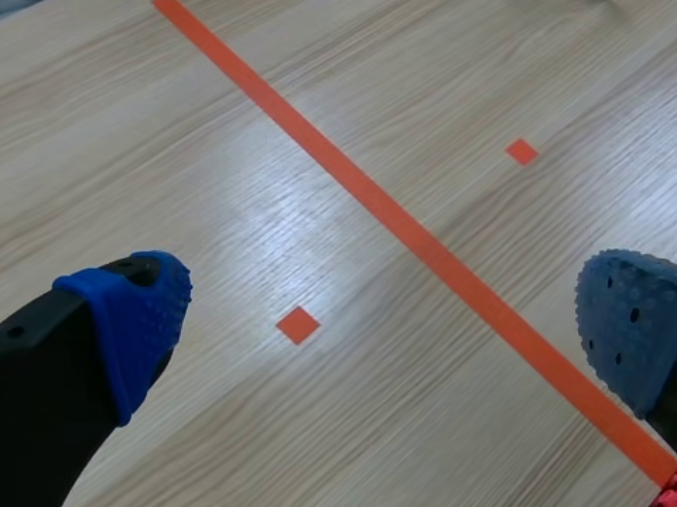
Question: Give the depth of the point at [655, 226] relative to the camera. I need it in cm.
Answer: The point at [655, 226] is at a depth of 39.3 centimetres.

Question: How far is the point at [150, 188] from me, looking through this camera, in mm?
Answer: The estimated depth of the point at [150, 188] from the camera is 404 millimetres.

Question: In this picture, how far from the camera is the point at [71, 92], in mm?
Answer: Relative to the camera, the point at [71, 92] sits at a depth of 450 millimetres.

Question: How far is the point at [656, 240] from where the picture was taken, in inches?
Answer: The distance from the camera to the point at [656, 240] is 15.3 inches.

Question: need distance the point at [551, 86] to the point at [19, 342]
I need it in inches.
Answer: Going straight from the point at [551, 86] to the point at [19, 342] covers 18.3 inches.

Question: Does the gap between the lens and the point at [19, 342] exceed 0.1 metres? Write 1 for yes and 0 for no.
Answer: 0

